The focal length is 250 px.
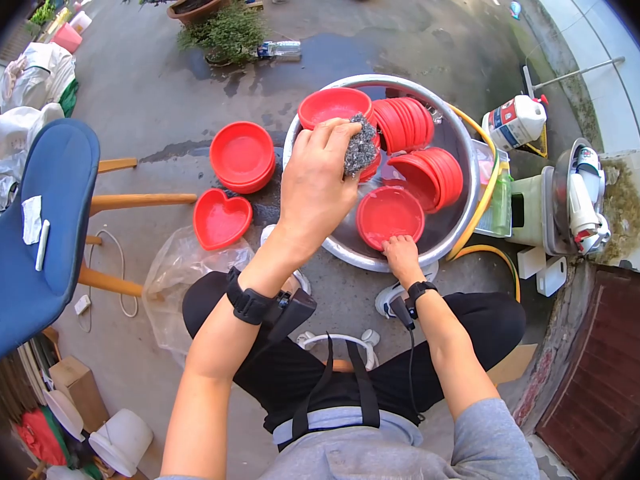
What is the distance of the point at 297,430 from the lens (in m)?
0.340

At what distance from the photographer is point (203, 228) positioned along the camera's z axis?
2.246 ft

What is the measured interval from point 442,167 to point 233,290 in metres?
0.573

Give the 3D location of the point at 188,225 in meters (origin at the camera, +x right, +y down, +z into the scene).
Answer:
(-0.435, -0.051, 0.729)

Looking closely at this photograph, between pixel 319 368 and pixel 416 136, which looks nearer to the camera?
pixel 319 368

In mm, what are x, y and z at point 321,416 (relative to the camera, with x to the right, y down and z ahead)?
(4, 313, 354)

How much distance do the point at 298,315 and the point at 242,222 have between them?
49.4 cm

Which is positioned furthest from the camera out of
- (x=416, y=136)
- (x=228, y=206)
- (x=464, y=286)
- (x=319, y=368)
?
(x=464, y=286)

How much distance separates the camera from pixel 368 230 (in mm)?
626

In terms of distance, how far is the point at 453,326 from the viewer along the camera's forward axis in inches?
12.68

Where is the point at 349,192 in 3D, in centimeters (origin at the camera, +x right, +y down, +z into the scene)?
(3.0, -5.0, 25.1)

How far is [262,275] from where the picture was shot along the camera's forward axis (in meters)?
0.238

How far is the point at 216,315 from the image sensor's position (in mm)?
247

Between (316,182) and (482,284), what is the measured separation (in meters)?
0.839

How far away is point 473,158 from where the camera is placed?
1.919ft

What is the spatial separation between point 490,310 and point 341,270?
48.3 centimetres

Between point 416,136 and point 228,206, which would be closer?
point 416,136

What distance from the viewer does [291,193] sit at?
0.242 metres

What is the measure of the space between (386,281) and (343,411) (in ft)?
1.564

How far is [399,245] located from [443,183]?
0.208 meters

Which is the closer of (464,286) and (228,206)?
(228,206)

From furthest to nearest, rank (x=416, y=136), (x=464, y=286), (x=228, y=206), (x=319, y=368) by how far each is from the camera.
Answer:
(x=464, y=286)
(x=228, y=206)
(x=416, y=136)
(x=319, y=368)

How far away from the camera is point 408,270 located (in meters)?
0.498
